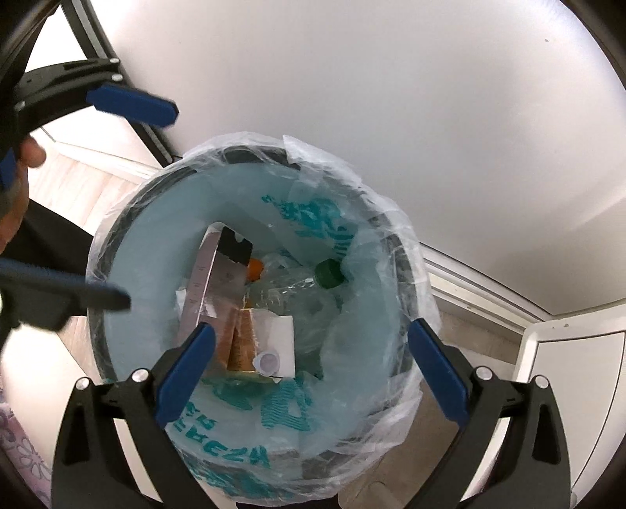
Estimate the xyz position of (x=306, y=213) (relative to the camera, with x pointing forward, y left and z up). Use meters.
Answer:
(0.194, 0.004, 0.040)

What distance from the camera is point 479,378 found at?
62 mm

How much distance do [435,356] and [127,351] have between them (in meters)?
0.22

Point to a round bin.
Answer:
(117, 219)

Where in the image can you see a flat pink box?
[203,289]

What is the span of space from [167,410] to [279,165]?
6.18 inches

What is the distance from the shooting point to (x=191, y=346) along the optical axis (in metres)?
0.09

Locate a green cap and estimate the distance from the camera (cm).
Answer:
(328, 272), 24.8 cm

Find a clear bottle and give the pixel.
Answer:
(297, 293)

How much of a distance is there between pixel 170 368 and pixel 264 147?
143 millimetres

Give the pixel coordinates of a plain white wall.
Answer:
[391,97]

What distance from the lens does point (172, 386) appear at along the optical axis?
6.7 cm

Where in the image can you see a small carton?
(270, 340)

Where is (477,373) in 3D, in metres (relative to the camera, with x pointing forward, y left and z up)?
(0.064, -0.059, -0.039)

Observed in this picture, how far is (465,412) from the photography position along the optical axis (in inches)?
2.22

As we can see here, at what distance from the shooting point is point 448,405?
6.8 cm

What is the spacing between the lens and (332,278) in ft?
0.82

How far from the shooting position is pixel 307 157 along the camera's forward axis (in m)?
0.15

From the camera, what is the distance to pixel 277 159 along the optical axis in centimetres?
15.5
